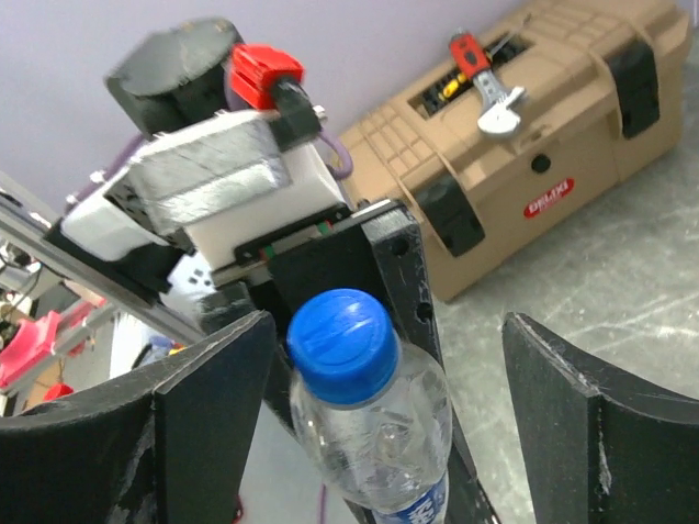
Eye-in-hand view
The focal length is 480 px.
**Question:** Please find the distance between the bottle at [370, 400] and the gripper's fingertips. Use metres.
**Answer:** Approx. 0.024 m.

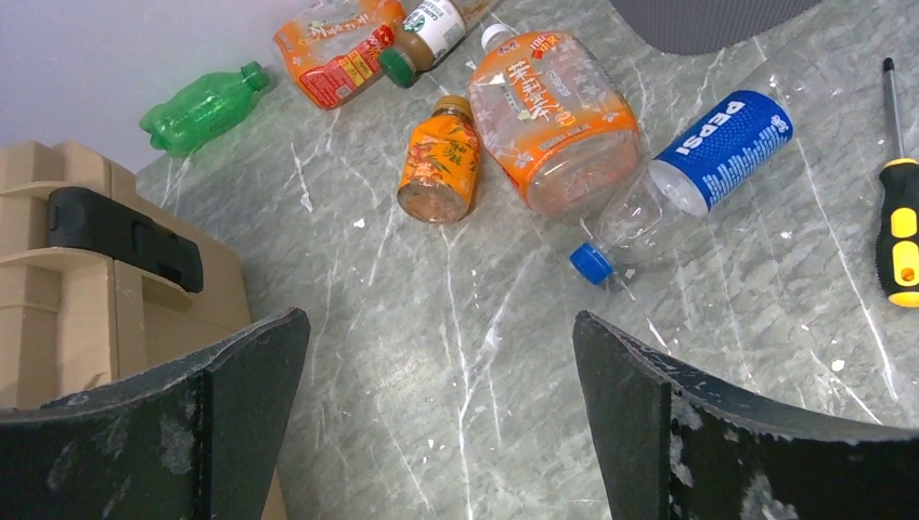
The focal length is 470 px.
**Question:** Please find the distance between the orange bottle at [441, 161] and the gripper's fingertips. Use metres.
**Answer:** Approx. 0.261 m.

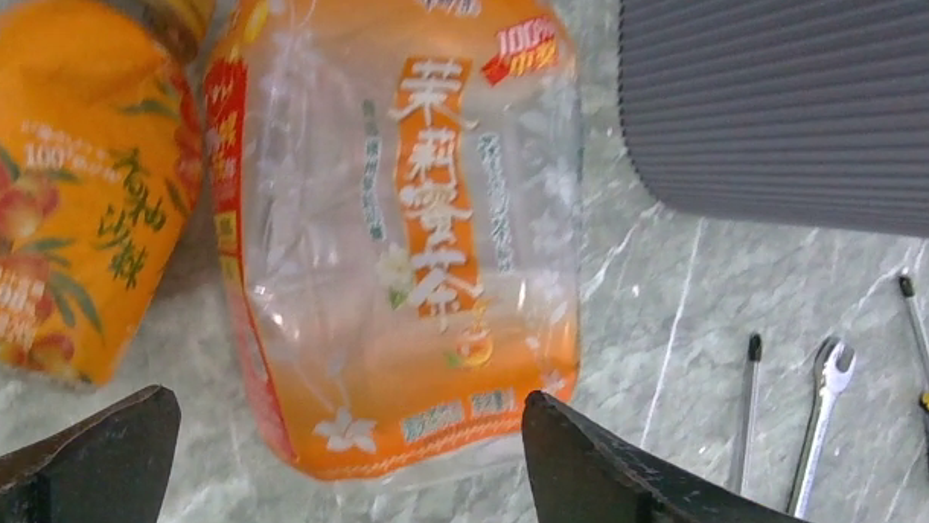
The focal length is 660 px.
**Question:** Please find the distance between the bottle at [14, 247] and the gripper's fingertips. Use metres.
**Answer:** Approx. 0.078 m.

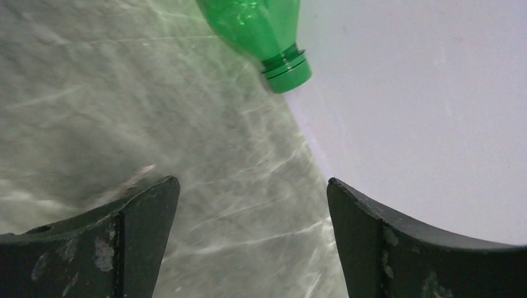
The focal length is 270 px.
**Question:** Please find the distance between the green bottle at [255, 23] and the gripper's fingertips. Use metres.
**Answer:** Approx. 0.096 m.

